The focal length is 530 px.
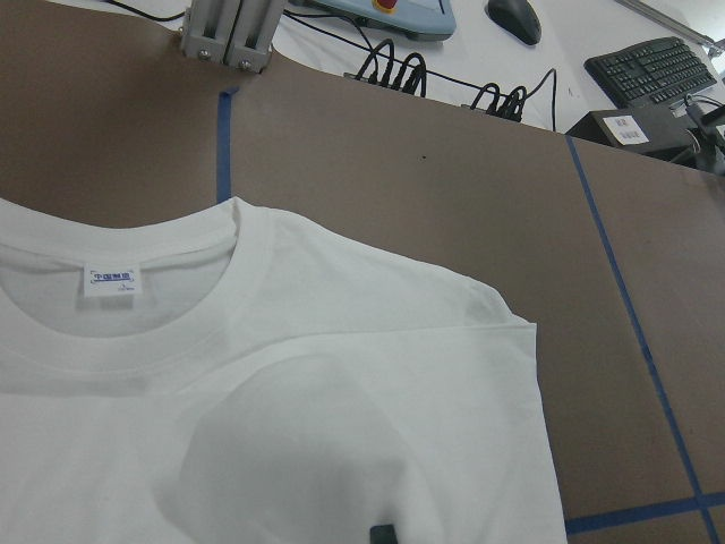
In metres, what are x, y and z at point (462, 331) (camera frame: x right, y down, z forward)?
(0.078, 0.044, 0.411)

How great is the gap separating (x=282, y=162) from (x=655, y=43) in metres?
1.010

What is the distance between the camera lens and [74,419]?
0.272 meters

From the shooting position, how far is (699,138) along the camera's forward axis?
855 mm

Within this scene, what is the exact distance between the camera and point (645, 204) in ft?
2.054

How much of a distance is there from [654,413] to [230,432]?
0.376 m

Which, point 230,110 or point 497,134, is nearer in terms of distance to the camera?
point 230,110

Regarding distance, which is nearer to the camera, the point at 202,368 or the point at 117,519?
the point at 117,519

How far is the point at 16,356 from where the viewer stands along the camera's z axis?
0.901ft

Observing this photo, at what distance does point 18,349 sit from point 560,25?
1029 millimetres

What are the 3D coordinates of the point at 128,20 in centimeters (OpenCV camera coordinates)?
(-18.3, -19.8, 41.0)

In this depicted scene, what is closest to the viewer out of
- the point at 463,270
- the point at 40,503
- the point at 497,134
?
the point at 40,503

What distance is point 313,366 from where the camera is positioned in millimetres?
338

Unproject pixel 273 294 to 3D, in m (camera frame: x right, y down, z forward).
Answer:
(-0.060, 0.013, 0.356)

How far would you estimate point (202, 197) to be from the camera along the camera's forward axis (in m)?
0.369

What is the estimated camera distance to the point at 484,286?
442 millimetres

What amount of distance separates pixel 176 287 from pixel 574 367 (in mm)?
329

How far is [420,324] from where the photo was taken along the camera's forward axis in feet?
1.303

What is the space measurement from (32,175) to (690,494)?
552 mm

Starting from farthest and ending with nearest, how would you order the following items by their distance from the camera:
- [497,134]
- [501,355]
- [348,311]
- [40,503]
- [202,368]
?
[497,134]
[501,355]
[348,311]
[202,368]
[40,503]

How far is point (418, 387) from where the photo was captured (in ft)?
1.213

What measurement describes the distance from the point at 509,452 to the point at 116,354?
0.265 m

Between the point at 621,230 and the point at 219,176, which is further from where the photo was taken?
the point at 621,230
